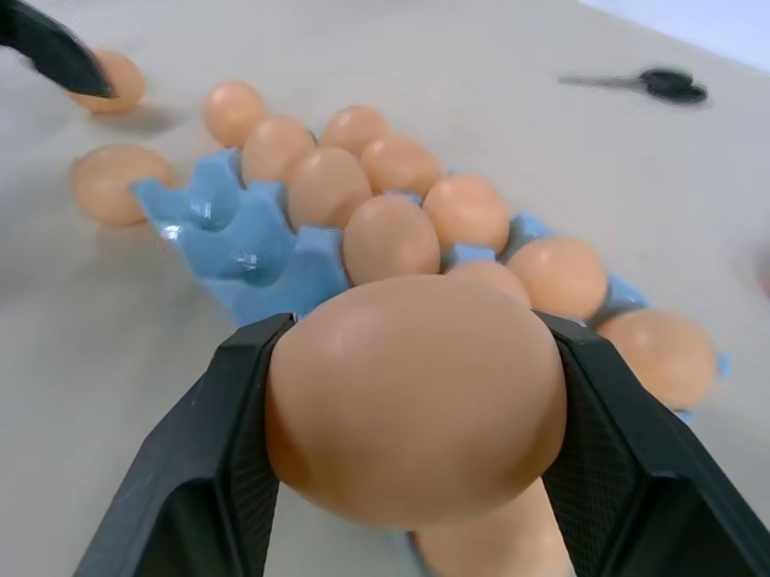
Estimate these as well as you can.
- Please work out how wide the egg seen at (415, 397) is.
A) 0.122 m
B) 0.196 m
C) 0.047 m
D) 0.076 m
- C
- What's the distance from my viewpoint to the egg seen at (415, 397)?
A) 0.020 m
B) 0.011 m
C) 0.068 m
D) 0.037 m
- C
